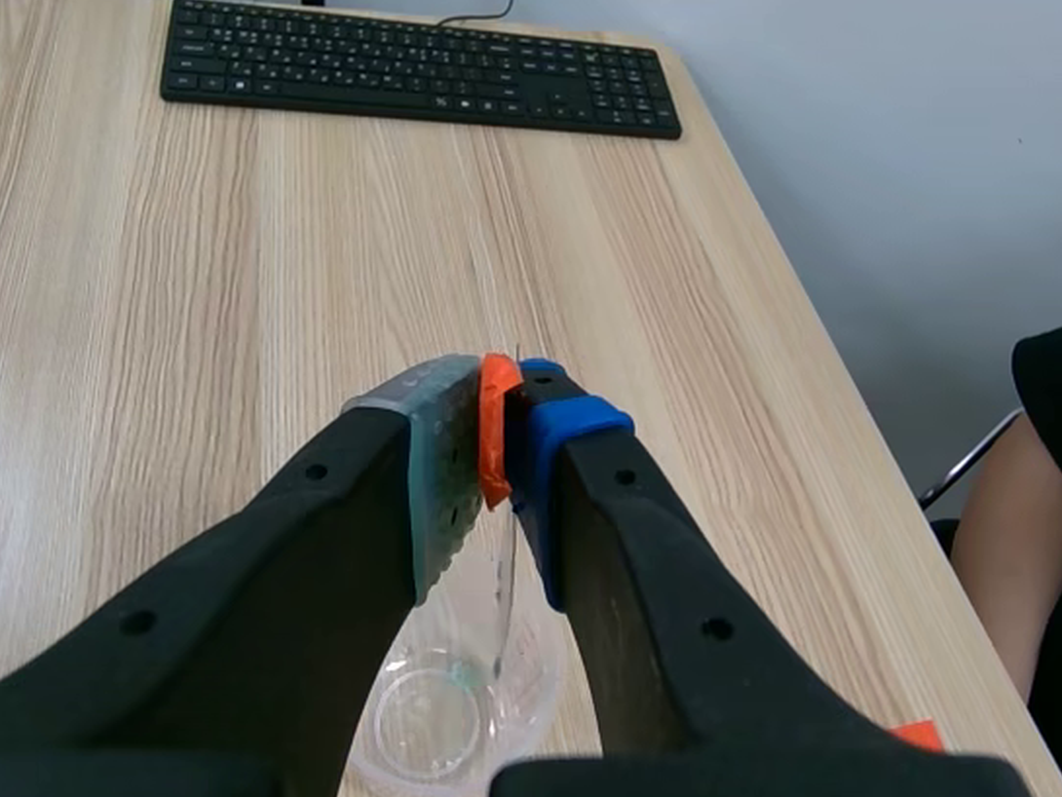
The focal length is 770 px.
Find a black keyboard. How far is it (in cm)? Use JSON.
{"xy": [232, 53], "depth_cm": 59.5}
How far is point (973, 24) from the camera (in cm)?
63.3
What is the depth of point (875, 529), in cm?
47.4
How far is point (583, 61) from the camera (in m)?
0.695
